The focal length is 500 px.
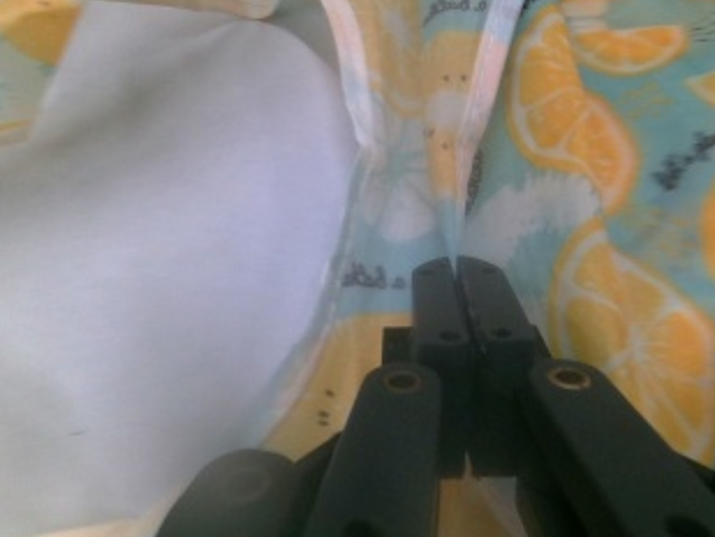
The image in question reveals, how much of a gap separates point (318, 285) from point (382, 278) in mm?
16

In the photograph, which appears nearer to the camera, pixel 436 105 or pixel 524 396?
pixel 524 396

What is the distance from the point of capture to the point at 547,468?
66 mm

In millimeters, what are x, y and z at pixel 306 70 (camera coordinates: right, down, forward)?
(-16, -63, 163)

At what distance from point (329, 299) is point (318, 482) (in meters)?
0.053

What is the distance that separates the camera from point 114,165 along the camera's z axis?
0.155 m

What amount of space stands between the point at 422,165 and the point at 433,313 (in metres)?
0.055

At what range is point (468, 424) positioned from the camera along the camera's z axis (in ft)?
0.256

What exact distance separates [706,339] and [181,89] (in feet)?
0.529

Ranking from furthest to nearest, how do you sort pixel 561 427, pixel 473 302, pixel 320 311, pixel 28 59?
pixel 28 59 → pixel 320 311 → pixel 473 302 → pixel 561 427

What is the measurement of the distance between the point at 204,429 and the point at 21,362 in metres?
0.046

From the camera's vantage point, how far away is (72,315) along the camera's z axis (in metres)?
0.127

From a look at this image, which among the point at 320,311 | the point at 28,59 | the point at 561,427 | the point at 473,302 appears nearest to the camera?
the point at 561,427

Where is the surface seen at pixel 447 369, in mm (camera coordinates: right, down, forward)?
(14, 15, 76)

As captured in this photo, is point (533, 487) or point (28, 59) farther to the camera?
point (28, 59)

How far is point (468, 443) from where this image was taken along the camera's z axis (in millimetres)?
79

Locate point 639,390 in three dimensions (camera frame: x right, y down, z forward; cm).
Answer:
(5.2, 2.3, 8.8)

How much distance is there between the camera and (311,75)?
0.531ft

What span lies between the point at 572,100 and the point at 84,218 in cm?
13.2

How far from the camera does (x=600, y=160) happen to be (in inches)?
4.59

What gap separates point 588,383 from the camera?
66mm

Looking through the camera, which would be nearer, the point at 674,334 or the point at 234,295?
the point at 674,334

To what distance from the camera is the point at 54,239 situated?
0.142 meters
